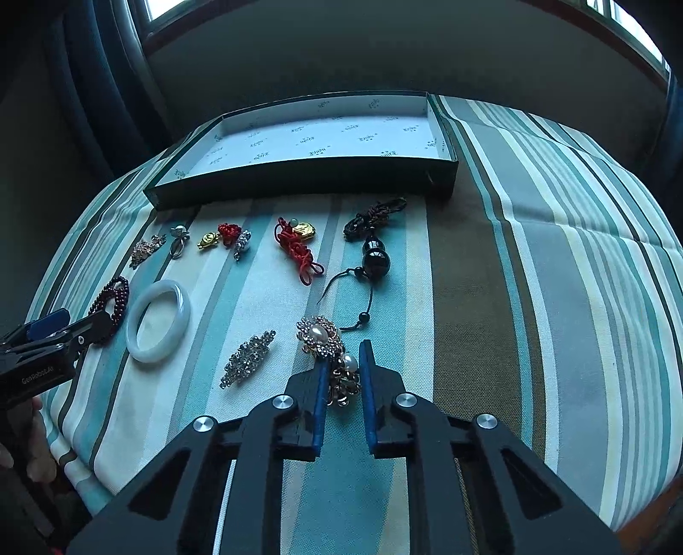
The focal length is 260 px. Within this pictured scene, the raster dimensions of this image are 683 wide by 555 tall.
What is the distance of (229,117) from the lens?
339 mm

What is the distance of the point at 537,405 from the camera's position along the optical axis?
0.332 ft

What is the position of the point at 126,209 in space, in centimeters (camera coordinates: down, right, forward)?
(-11.4, -32.7, 27.8)

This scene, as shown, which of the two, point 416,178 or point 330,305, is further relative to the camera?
point 416,178

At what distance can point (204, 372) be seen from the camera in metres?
0.139

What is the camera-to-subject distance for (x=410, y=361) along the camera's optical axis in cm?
13.0

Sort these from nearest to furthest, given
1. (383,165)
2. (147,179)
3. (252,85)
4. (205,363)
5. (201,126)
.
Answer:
(205,363), (383,165), (147,179), (201,126), (252,85)

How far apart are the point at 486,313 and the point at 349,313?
0.082m

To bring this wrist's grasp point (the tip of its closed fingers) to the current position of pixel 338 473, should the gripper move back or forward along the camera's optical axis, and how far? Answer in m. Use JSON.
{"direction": "back", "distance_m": 0.027}

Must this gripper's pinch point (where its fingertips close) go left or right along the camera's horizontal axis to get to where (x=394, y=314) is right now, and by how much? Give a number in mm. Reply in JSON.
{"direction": "right", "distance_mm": 27}

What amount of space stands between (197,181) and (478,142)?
318 millimetres

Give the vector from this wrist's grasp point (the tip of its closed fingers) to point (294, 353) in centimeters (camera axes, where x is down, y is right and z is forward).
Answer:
(0.1, -2.9, 1.1)

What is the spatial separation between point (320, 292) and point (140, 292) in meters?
0.173

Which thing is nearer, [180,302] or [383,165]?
[180,302]

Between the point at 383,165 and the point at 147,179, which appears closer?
the point at 383,165

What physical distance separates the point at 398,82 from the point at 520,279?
0.733m

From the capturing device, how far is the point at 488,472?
0.139 feet

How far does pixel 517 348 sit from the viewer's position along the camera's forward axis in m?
0.122

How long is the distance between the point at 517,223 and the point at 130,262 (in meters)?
0.374

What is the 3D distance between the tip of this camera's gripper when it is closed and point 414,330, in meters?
0.040

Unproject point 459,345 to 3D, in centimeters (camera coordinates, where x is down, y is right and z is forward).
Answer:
(3.2, 6.2, 13.0)

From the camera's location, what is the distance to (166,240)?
0.219 m

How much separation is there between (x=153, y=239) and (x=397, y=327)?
0.845ft

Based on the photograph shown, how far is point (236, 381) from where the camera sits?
134 mm

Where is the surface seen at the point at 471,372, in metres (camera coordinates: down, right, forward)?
(0.046, 0.067, 0.120)

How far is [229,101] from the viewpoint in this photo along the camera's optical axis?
26.07 inches

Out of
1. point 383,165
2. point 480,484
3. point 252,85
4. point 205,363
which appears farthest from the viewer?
point 252,85
